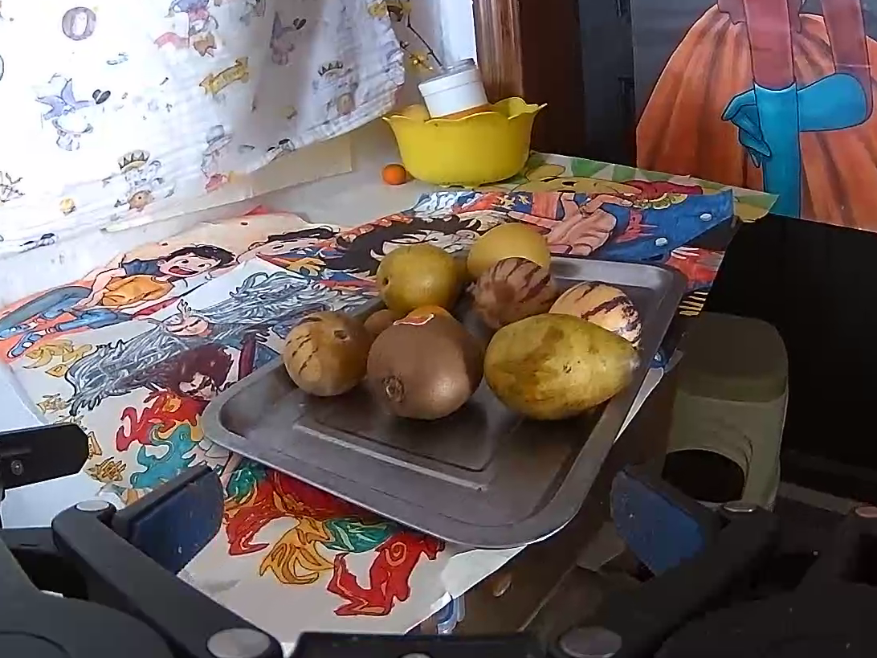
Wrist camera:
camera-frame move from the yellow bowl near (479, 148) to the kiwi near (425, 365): 2.9 inches left, 9.6 inches down and 17.3 inches back
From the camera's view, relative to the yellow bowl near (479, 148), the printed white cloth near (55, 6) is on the left.
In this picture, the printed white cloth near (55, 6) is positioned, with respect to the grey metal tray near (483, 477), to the left.
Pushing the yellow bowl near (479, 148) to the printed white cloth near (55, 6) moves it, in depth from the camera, closer
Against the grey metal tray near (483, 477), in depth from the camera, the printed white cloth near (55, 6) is farther.
